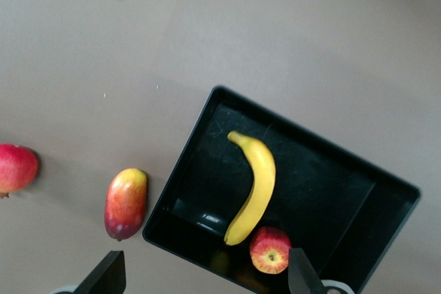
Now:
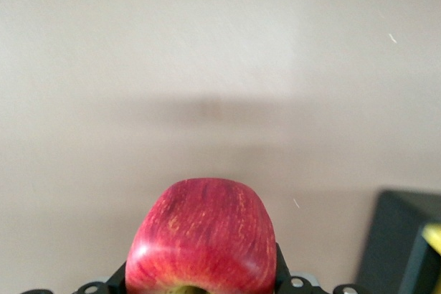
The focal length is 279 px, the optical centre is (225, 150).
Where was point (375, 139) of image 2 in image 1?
[227, 57]
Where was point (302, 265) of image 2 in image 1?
[149, 144]
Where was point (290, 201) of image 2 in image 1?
[154, 85]
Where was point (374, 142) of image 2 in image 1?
[226, 59]
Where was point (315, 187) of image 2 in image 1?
[176, 80]
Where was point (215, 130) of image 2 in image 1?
[117, 7]
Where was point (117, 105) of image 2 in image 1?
out of view
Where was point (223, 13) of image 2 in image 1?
out of view
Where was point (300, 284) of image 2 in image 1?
on the gripper
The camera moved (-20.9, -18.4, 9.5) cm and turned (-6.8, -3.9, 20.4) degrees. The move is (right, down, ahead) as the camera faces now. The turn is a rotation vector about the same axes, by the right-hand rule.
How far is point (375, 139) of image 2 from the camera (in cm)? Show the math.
Same point in image 1: (227, 57)
Lens distortion: small
Corrected for the turn = (227, 57) rotated by (6.8, 3.9, -20.4) degrees = (206, 21)
Disparity in x = 206 - 375 = -169 px
Pixels from centre = 206 - 225 = -19 px
Depth = (focal length · move right - pixels from centre · move ahead) / disparity = (279 · (-20.9) - (-19) · 9.5) / (-169) = (-5831.1 - (-180.5)) / (-169) = -5650.6 / (-169) = 33.4 cm
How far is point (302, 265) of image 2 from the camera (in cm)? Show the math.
Same point in image 1: (149, 144)
Lens distortion: small
Corrected for the turn = (149, 144) rotated by (6.8, 3.9, -20.4) degrees = (165, 135)
Disparity in x = 165 - 302 = -137 px
Pixels from centre = 165 - 225 = -60 px
Depth = (focal length · move right - pixels from centre · move ahead) / disparity = (279 · (-20.9) - (-60) · 9.5) / (-137) = (-5831.1 - (-570)) / (-137) = -5261.1 / (-137) = 38.4 cm
